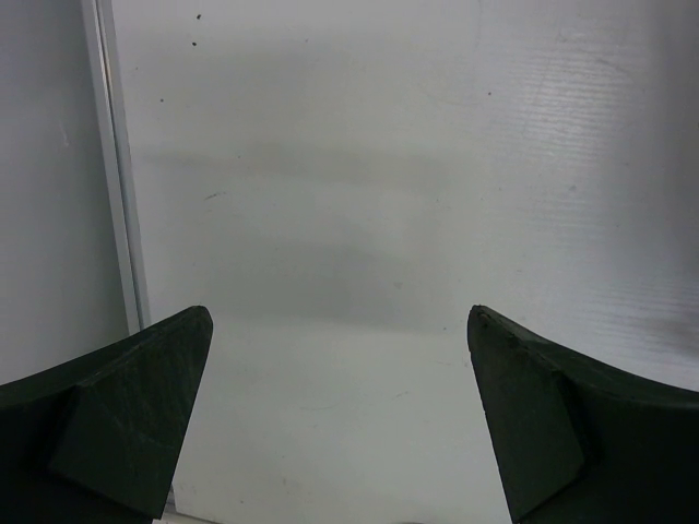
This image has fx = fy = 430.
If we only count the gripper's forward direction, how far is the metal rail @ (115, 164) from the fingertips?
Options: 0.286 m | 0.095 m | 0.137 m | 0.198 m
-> 0.137 m
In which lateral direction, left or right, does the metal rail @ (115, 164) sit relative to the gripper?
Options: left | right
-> left
